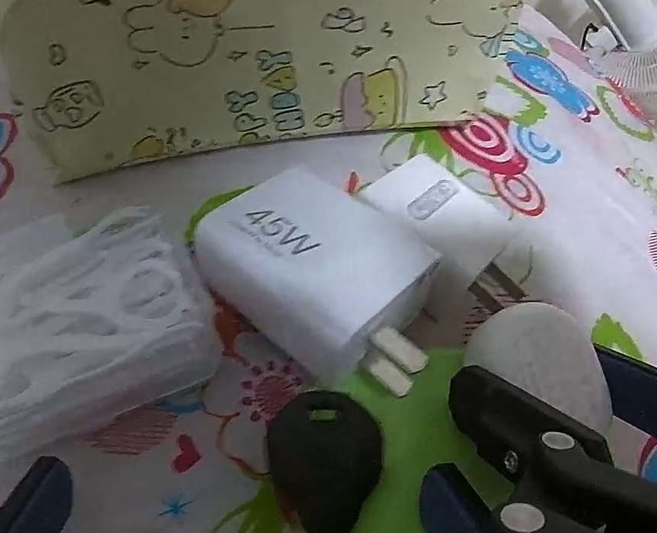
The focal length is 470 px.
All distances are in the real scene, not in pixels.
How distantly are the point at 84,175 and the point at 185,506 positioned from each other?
12.5 cm

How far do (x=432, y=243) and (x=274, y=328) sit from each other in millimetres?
55

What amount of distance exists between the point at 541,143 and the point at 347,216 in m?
0.162

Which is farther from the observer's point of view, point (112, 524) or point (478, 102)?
point (478, 102)

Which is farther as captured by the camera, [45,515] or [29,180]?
[29,180]

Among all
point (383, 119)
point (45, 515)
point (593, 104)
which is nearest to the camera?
point (45, 515)

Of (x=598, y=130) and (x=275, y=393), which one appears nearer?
(x=275, y=393)

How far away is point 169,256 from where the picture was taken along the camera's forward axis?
125 mm

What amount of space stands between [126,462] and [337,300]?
7.1 centimetres

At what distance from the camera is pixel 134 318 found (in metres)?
0.112

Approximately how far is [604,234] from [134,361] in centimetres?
21.8

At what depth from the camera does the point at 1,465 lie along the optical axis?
98mm

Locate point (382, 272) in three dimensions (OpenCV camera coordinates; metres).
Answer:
(0.014, 0.001, 0.120)

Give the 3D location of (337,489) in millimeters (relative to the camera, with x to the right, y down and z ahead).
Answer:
(4, 53, 104)

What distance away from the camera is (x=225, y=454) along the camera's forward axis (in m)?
0.117

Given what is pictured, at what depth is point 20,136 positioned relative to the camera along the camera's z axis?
6.71 inches

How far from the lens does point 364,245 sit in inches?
4.97

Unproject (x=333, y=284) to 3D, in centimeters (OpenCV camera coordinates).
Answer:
(0.1, 0.4, 11.6)

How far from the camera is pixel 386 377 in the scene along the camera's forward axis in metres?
0.116

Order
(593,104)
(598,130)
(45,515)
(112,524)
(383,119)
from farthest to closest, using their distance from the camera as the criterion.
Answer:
(593,104)
(598,130)
(383,119)
(112,524)
(45,515)

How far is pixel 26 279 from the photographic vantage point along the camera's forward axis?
0.112m

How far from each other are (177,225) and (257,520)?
10.0 cm

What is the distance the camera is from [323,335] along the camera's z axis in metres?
0.109
